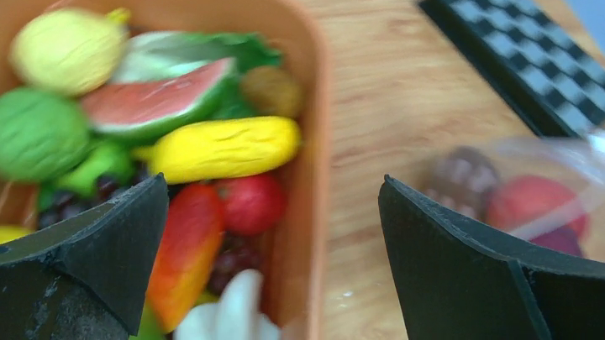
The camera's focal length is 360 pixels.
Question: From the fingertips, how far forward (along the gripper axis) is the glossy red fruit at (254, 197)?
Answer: 8 centimeters

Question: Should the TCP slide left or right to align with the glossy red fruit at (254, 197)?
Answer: left

